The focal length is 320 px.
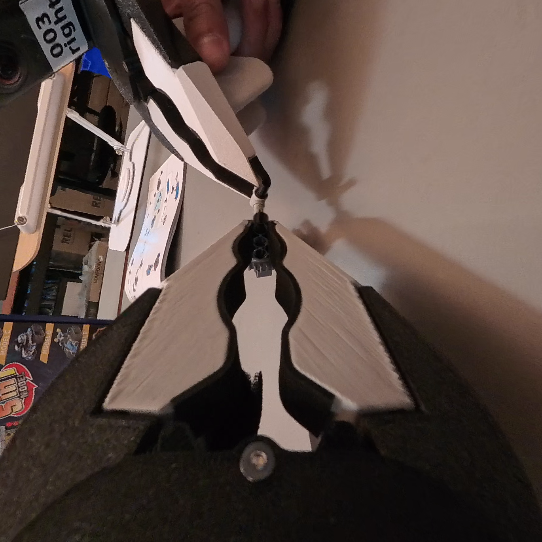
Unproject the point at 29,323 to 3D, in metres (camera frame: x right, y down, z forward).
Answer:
(-0.299, 0.063, 0.390)

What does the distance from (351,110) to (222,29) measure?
78 mm

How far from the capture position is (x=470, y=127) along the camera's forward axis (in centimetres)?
11.3

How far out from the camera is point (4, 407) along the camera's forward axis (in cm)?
36.7

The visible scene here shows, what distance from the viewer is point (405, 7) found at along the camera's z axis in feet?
0.458

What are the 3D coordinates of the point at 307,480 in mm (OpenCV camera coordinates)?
(6, 32, 51)

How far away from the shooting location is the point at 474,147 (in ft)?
0.363

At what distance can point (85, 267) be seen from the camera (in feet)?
12.435

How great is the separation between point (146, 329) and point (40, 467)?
0.108ft

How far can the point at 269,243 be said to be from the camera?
136mm

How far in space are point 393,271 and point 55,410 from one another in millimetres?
116

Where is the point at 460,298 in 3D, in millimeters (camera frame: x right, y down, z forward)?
(63, 9, 109)

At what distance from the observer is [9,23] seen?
0.155 m

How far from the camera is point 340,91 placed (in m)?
0.166

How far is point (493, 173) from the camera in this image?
10.5 cm

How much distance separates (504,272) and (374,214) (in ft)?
0.177

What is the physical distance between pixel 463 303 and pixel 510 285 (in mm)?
14
